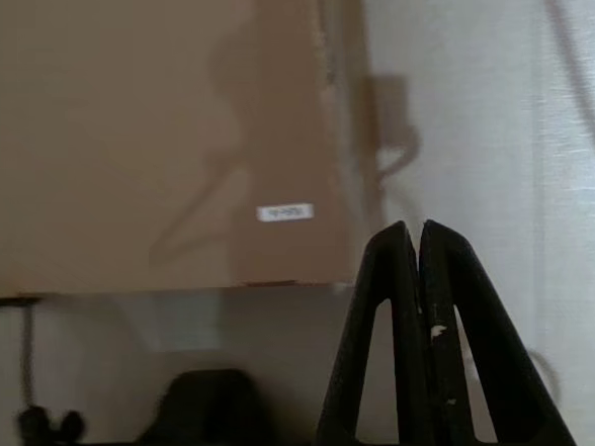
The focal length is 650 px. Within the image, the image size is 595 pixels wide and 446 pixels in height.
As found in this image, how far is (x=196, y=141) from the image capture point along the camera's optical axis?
50.6 centimetres

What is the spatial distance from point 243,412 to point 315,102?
0.333 meters

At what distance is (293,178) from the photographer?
48.4 centimetres

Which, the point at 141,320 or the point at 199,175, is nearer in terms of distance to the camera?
the point at 199,175

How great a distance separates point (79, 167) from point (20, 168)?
0.180ft

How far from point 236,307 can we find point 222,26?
1.031 ft

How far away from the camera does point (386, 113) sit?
1.960 ft

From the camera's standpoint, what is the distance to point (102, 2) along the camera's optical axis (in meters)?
0.513

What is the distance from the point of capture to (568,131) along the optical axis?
552 mm

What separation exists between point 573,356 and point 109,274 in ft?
1.399

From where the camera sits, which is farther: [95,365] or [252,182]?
[95,365]

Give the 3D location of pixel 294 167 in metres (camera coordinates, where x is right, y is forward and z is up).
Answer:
(-0.001, 0.483, 0.040)

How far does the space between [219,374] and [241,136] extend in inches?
10.59

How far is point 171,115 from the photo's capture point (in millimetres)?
510

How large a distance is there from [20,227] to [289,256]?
23.7cm

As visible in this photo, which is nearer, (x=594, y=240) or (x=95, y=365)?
(x=594, y=240)

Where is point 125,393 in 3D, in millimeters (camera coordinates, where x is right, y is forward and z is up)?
(-200, 776, -202)

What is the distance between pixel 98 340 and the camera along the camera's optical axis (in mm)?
773

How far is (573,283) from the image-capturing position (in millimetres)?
581

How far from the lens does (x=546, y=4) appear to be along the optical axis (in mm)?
535

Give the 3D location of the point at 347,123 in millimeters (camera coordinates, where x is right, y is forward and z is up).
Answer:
(39, 502, 75)
